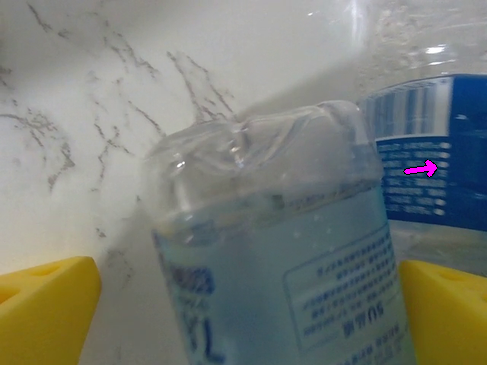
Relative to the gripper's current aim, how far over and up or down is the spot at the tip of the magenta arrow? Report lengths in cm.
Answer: right: 5.4 / up: 3.5
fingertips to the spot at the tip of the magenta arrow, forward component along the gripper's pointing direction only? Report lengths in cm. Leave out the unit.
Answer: 0.8
